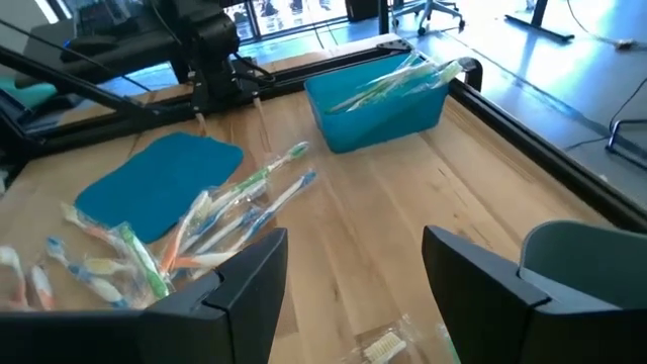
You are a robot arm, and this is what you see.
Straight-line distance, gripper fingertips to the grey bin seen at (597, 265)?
0.229 m
